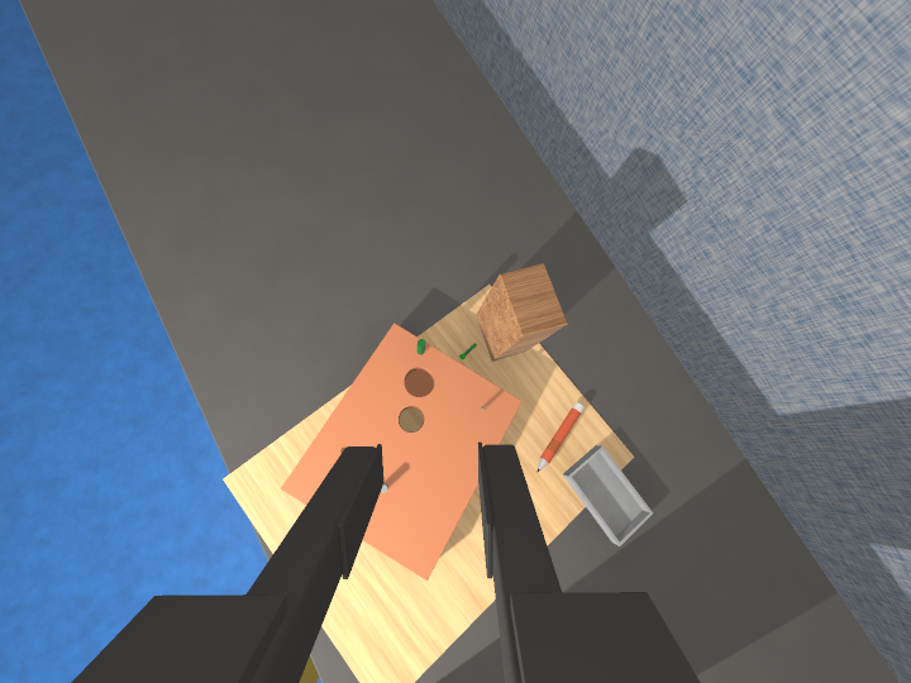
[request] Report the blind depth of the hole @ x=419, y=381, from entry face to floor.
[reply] Around 1.0 inches.
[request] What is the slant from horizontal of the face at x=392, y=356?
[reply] Around 0°.
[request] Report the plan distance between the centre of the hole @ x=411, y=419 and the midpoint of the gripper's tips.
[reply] Around 0.8 inches.
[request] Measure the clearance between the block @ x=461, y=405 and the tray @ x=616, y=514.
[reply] Around 3.7 inches.
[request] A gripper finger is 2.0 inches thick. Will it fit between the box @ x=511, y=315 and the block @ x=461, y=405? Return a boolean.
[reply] False
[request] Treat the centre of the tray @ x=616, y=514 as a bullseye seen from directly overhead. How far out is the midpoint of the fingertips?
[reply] Around 9.7 inches.
